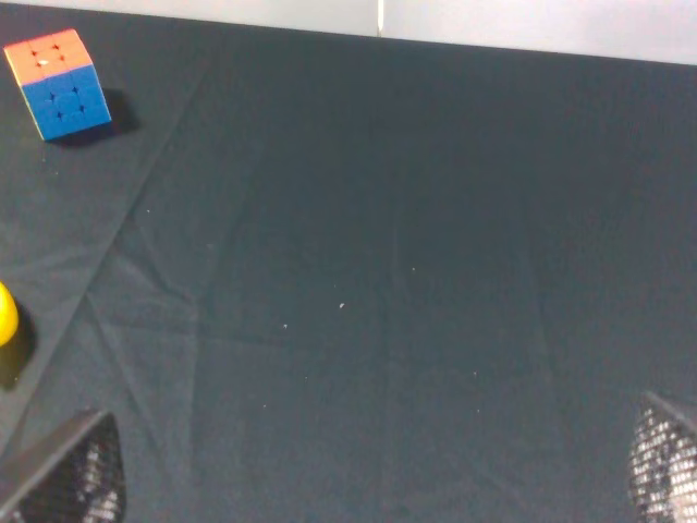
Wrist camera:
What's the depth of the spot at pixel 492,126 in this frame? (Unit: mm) 556
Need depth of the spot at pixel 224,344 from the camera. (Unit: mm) 423
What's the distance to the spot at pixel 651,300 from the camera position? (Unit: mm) 447
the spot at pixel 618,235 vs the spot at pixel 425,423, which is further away spot at pixel 618,235
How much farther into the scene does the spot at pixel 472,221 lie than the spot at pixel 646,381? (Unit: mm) 81
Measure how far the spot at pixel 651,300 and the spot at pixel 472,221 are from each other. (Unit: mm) 131
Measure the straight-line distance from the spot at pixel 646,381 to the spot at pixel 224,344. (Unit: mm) 262
